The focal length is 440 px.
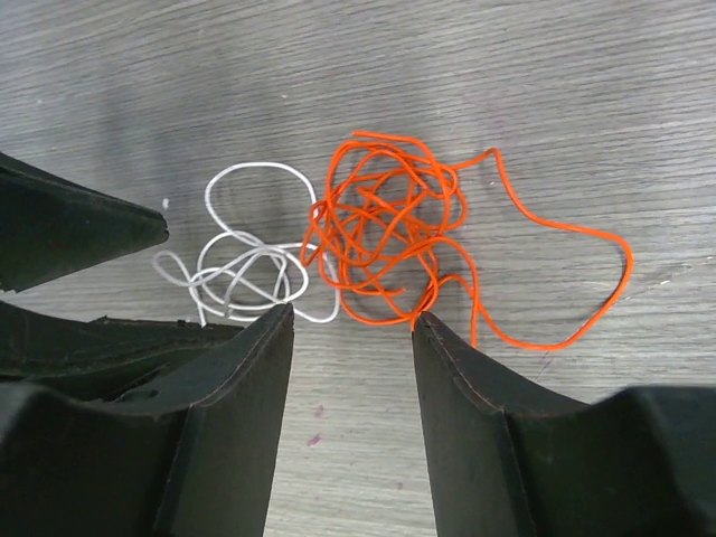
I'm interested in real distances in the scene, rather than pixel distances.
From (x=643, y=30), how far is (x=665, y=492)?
17.7 cm

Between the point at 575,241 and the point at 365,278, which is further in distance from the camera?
the point at 365,278

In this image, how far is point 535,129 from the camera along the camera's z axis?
0.169 metres

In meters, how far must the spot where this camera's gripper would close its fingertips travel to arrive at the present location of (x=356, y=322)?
0.050

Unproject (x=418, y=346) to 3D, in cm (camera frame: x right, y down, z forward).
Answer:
(1.9, 2.5, 13.8)

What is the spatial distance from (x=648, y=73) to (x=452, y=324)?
11.8 cm

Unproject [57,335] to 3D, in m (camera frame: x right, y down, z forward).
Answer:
(-0.074, 0.016, 0.106)

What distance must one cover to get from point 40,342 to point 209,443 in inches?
2.35

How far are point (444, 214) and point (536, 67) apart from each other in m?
0.065

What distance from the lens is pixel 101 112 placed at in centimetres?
22.4

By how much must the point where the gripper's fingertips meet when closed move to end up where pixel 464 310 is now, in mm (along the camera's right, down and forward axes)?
(47, 0, 35)

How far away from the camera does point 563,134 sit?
0.545 ft

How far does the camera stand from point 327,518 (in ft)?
0.708

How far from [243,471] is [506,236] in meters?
0.132

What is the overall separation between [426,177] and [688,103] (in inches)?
3.76

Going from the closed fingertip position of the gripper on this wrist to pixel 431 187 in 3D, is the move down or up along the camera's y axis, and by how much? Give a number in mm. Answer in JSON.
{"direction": "up", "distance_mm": 51}

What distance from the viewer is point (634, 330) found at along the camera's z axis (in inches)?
6.59

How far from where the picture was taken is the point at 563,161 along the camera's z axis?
6.59 inches

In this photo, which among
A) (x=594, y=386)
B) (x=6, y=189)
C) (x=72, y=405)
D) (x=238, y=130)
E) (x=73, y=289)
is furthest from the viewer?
(x=73, y=289)

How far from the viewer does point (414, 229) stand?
18.4cm

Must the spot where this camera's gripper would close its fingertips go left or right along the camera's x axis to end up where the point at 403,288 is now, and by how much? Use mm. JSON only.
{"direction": "right", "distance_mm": 22}

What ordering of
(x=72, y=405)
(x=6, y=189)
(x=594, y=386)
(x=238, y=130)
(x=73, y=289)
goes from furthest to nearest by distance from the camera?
1. (x=73, y=289)
2. (x=238, y=130)
3. (x=594, y=386)
4. (x=6, y=189)
5. (x=72, y=405)

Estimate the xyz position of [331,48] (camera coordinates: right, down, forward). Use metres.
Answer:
(-0.012, -0.094, 0.187)

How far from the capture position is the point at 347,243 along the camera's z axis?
0.632ft

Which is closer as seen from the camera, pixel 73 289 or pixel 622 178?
pixel 622 178

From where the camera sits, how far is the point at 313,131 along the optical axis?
194mm
